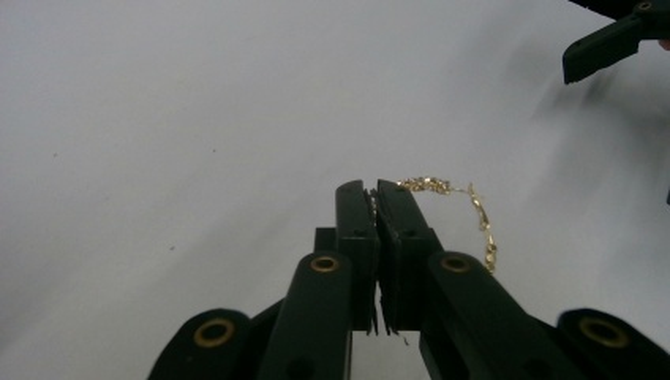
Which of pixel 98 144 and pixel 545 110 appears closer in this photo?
pixel 98 144

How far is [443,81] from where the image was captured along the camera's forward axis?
23.2 centimetres

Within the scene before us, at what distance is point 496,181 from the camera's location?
19.6 cm

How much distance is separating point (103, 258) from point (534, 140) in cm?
24.7

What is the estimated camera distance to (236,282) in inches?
6.21

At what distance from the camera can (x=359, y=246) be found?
0.259 ft

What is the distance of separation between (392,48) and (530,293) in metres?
0.178

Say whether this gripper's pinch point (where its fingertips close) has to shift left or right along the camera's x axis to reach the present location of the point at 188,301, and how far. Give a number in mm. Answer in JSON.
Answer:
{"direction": "left", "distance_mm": 75}

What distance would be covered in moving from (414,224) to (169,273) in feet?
0.409

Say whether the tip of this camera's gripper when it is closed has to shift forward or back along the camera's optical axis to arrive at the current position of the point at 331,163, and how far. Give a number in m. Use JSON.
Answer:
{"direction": "forward", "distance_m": 0.079}

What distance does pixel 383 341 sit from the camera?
151 mm

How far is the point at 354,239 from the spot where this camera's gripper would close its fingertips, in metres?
0.035

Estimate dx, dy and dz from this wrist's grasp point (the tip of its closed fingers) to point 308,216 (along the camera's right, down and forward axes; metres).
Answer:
(-0.023, 0.006, 0.063)

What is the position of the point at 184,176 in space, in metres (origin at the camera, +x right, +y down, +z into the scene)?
(-0.080, -0.007, 0.181)

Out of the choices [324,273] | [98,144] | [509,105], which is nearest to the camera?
[324,273]

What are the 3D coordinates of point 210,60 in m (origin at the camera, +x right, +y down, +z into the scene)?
(-0.081, -0.084, 0.223)

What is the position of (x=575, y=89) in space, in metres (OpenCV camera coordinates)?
(0.169, -0.071, 0.238)

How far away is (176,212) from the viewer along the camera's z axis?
17.1 centimetres

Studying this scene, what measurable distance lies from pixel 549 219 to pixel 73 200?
24.9cm

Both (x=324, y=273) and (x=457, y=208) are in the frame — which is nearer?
(x=324, y=273)

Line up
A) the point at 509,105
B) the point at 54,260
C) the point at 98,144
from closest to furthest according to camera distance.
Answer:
the point at 54,260
the point at 98,144
the point at 509,105

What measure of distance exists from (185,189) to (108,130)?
0.061 metres

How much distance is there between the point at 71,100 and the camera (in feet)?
0.654

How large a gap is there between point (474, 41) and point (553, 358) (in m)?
0.257

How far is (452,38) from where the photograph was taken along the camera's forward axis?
254 millimetres

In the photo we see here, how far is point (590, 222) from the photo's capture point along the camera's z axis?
188mm
